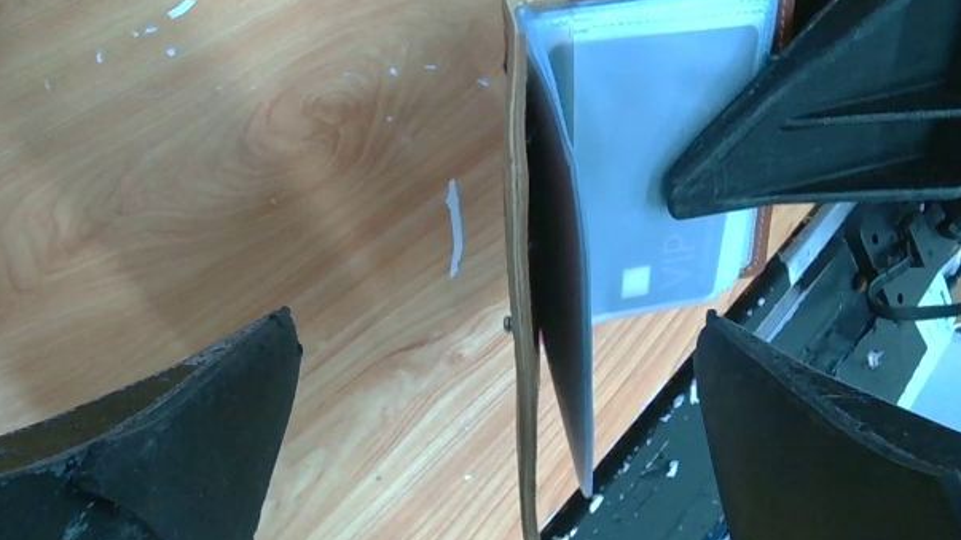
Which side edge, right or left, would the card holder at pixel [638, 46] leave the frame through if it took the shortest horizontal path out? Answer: right
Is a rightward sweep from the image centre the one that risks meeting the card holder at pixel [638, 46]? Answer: yes
